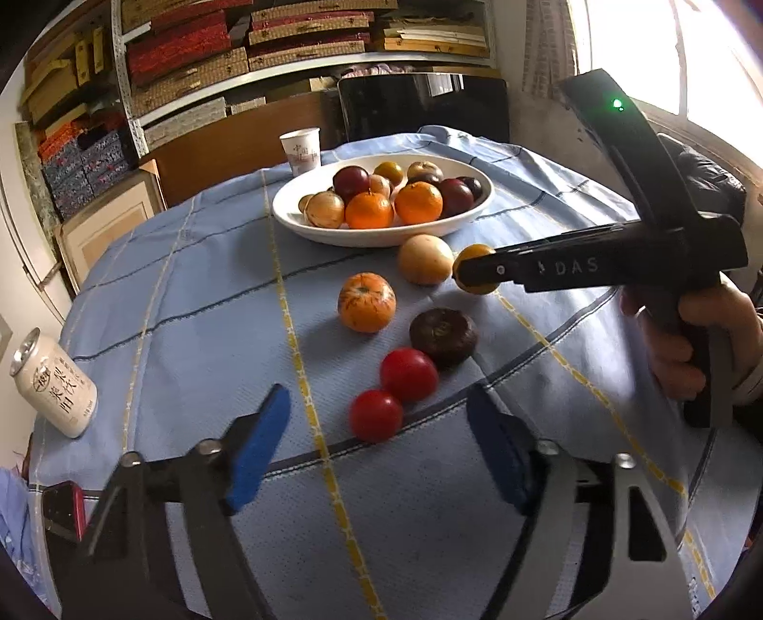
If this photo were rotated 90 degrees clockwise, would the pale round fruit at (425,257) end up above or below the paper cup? below
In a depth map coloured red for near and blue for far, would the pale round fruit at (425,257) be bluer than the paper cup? no
